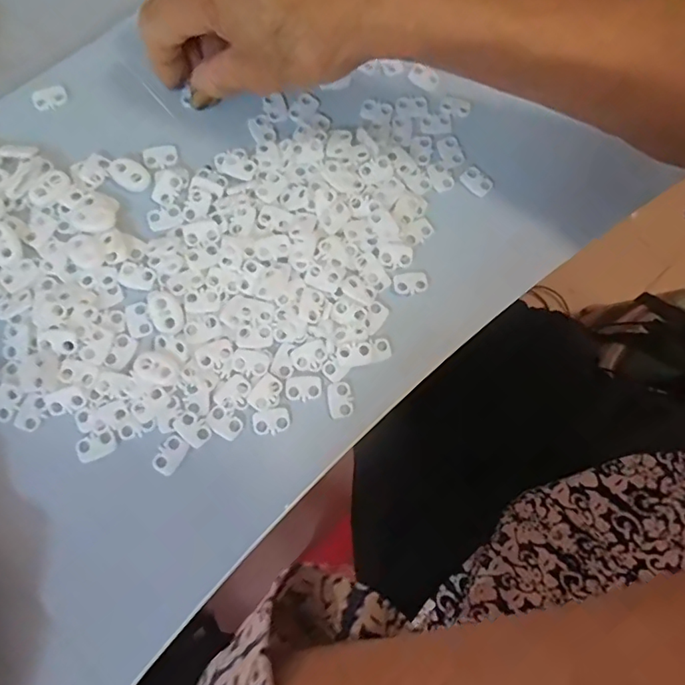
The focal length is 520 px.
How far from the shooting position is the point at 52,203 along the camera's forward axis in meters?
0.271

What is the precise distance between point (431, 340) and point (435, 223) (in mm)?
66

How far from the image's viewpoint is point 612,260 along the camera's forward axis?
1.063 meters

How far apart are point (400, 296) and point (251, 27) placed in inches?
5.59

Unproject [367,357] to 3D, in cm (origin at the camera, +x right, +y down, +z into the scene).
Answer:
(1.3, 0.8, 26.7)

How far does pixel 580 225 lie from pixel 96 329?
27.2 centimetres

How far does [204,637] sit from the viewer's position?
0.917m

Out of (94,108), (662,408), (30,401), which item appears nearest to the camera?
(30,401)

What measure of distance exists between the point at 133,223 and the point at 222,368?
0.303 ft

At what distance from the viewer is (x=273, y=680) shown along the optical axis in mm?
135

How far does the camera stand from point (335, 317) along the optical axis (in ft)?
0.875

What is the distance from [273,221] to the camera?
277 mm

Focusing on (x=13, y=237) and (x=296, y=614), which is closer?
(x=296, y=614)

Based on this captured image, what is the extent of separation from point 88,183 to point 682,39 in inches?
10.94

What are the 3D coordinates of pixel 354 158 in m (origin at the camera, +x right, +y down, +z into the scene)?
(0.007, -0.102, 0.286)

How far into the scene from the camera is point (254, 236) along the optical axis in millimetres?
273

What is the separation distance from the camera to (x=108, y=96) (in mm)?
290

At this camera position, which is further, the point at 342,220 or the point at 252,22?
the point at 342,220

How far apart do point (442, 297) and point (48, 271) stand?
20.5 cm

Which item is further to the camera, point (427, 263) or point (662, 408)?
point (662, 408)

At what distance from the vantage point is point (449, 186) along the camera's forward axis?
0.291m

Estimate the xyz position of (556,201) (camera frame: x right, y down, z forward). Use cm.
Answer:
(12.4, -8.2, 29.9)

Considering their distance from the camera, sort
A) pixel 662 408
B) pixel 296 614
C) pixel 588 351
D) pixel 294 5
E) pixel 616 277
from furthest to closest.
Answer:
1. pixel 616 277
2. pixel 662 408
3. pixel 588 351
4. pixel 294 5
5. pixel 296 614
